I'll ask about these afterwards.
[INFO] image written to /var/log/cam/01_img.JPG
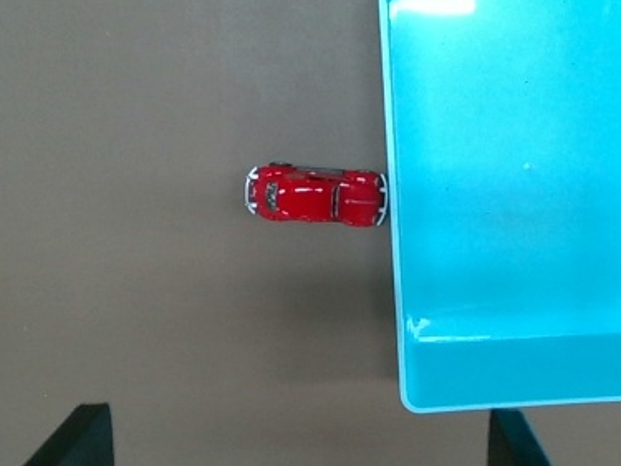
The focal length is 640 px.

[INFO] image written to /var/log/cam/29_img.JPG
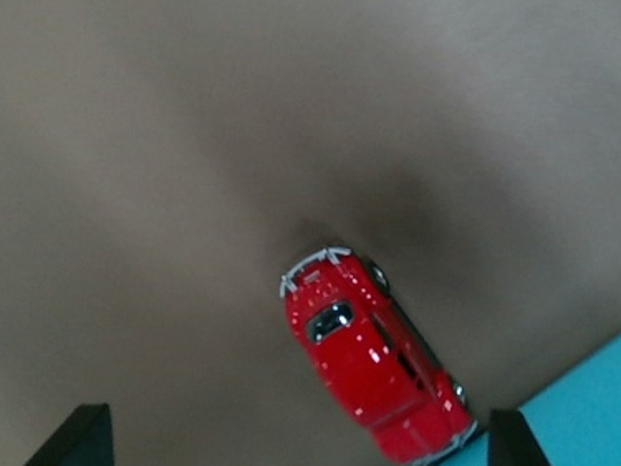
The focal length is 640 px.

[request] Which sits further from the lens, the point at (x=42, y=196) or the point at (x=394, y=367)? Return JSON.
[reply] {"estimate": "point at (x=42, y=196)"}
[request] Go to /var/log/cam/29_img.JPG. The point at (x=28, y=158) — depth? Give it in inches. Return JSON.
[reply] {"estimate_in": 12.4}
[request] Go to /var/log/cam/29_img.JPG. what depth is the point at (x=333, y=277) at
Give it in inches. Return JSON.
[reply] {"estimate_in": 11.3}
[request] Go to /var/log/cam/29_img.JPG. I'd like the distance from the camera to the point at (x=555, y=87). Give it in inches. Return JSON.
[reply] {"estimate_in": 10.4}
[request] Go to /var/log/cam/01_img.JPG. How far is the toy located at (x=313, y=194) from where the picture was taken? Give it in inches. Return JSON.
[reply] {"estimate_in": 19.7}
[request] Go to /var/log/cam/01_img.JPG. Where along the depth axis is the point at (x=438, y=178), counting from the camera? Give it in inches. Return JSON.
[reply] {"estimate_in": 20.8}
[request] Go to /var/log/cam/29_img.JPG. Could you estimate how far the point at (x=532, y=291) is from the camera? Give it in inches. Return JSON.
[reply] {"estimate_in": 11.6}
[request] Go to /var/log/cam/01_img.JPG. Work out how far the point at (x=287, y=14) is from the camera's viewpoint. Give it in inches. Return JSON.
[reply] {"estimate_in": 20.0}
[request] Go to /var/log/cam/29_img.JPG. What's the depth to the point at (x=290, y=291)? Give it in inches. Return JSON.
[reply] {"estimate_in": 11.7}
